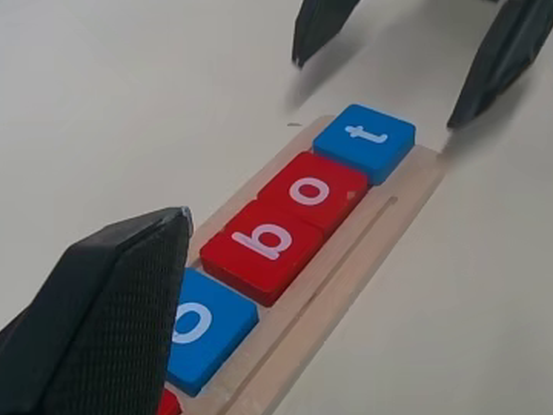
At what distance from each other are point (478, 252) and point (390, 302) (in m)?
0.038

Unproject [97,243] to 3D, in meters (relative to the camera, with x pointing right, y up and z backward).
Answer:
(-0.022, -0.004, -0.082)

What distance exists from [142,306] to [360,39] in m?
0.262

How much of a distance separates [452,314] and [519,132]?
0.099 metres

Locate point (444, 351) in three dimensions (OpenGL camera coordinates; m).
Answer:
(0.052, -0.044, -0.185)

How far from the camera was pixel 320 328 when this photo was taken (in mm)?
189

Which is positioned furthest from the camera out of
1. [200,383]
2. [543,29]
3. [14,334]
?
[543,29]

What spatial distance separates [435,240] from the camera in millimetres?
217

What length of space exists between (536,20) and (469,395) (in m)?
0.149

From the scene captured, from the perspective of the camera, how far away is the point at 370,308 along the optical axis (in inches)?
7.83

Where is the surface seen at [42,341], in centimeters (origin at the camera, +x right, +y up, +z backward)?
(-2.4, -1.4, -6.7)

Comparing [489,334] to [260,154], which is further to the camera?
[260,154]

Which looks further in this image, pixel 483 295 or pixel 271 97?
pixel 271 97

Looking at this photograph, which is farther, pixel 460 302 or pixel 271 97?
pixel 271 97

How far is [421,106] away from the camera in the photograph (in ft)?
0.909

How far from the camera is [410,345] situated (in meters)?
0.188

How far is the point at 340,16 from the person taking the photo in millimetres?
277

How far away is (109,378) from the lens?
0.074 metres

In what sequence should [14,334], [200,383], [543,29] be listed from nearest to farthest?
[14,334] < [200,383] < [543,29]

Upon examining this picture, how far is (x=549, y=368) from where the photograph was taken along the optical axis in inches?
6.88

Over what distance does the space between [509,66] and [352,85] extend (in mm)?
84

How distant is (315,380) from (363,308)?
0.098 feet

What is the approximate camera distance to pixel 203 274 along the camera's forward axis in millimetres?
206
